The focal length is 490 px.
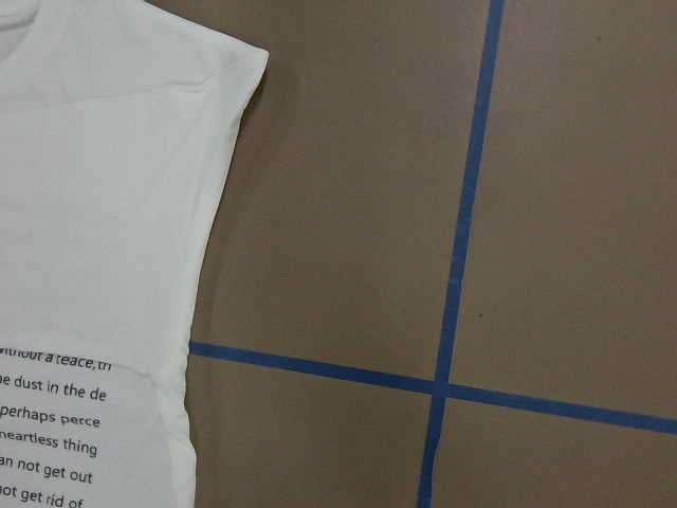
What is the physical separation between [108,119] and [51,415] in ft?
0.78

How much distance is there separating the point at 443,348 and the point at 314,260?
0.11 m

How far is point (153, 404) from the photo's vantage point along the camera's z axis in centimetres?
37.0

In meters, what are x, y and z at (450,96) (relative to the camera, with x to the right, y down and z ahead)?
(0.081, -0.114, 0.358)

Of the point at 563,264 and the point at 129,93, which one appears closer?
the point at 563,264

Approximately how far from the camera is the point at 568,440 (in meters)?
0.34

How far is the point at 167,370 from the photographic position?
0.37 m

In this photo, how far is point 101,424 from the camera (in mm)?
375

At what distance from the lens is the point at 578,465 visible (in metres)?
0.34

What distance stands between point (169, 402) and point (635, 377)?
1.097 feet

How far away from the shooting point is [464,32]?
35.9 centimetres

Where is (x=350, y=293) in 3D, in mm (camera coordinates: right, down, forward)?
(8, 30, 361)

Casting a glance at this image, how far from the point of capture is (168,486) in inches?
14.45

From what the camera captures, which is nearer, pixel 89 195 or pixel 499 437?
pixel 499 437

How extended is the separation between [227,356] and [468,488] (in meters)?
0.20

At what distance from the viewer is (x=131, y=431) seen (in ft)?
1.22

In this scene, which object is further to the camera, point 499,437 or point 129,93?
point 129,93

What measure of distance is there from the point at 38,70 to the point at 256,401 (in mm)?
318

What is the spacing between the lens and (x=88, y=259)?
0.38 meters

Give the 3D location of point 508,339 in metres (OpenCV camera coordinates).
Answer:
(0.120, 0.062, 0.348)

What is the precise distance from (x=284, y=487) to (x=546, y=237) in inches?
10.38
